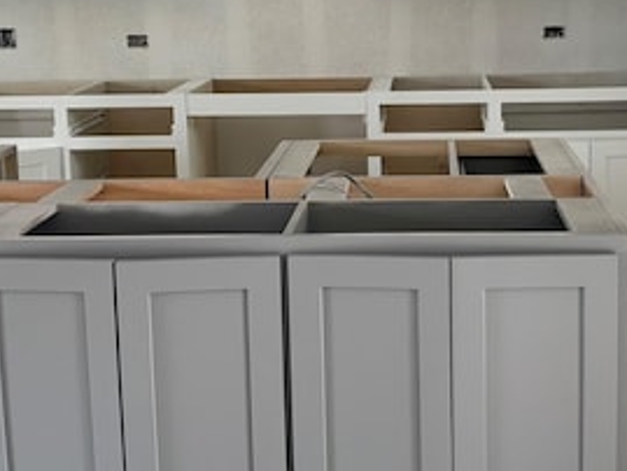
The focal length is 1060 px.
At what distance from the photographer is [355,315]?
77.3 inches

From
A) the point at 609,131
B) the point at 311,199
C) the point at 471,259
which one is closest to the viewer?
the point at 471,259

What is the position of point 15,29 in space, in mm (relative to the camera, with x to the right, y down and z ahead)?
(-1372, -952, 4856)

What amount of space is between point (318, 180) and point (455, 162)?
0.50 metres

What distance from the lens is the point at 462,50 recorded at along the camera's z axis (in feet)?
15.3

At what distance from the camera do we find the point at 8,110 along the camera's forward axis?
185 inches

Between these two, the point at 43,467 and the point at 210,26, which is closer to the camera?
the point at 43,467

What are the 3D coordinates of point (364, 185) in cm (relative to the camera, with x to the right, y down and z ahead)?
(12, -12, 248)

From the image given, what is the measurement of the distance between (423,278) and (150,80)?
3134mm

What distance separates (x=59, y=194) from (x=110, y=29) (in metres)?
2.53

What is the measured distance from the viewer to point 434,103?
4.13 metres

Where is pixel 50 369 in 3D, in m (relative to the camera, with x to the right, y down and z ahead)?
(-0.49, 0.25, 2.02)

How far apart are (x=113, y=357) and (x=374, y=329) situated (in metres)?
0.49

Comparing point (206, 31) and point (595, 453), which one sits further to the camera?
point (206, 31)

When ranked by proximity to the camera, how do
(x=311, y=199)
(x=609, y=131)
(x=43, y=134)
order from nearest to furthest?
(x=311, y=199) → (x=609, y=131) → (x=43, y=134)

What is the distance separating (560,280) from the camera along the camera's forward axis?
6.28 ft

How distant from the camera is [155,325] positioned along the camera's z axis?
1.98 meters

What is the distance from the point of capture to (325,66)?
15.6ft

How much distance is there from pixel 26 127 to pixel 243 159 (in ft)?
3.31

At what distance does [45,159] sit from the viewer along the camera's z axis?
4348 millimetres

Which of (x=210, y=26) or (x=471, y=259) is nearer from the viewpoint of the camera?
(x=471, y=259)

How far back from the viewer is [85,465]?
206 centimetres

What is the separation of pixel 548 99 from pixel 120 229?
2243 millimetres
